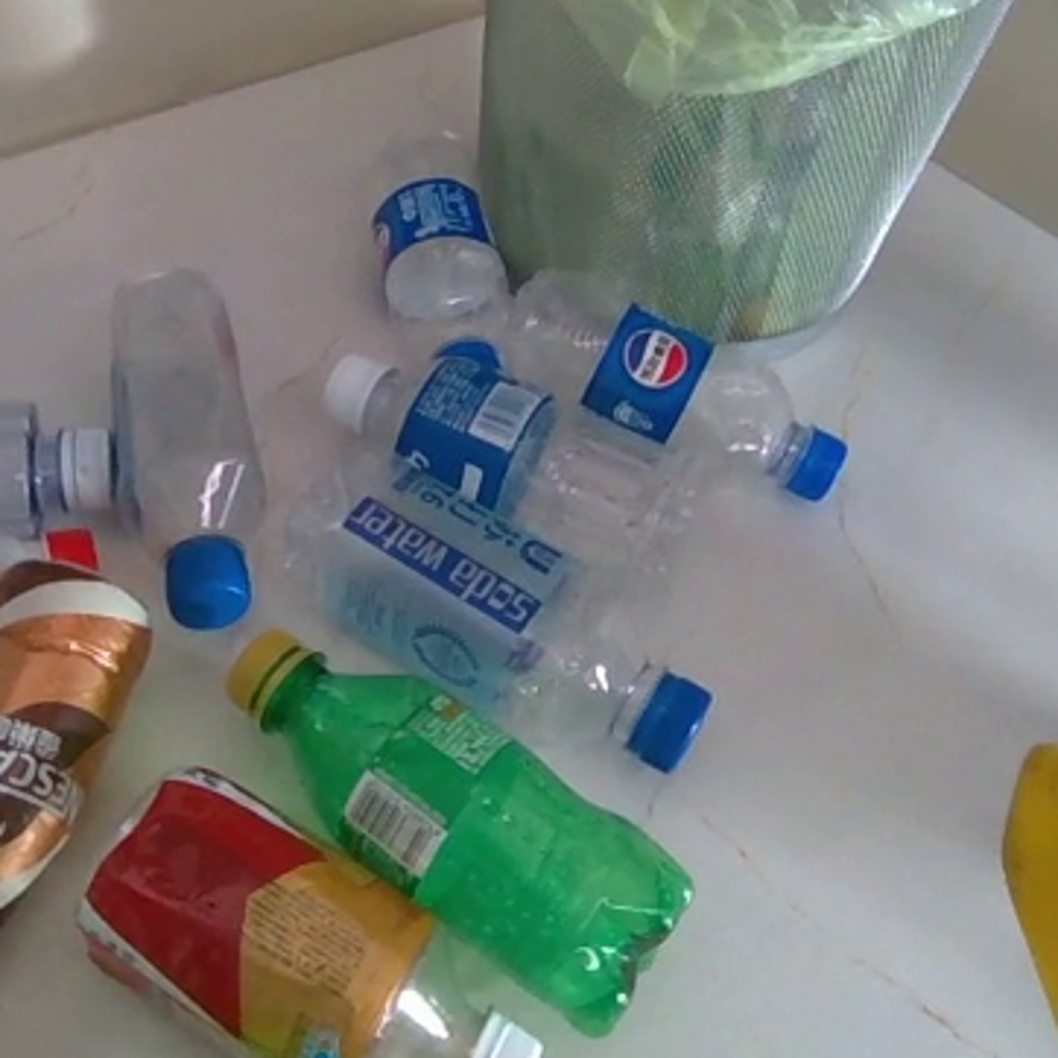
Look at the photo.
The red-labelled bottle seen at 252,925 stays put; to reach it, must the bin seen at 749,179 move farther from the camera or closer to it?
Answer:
Closer.
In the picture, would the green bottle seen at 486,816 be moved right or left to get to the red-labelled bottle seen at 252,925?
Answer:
Left.
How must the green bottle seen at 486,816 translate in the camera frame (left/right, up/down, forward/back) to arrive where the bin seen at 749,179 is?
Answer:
Right 0.114 meters / up 0.213 meters / forward 0.146 meters.
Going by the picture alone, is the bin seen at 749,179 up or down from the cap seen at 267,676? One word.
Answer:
Up.
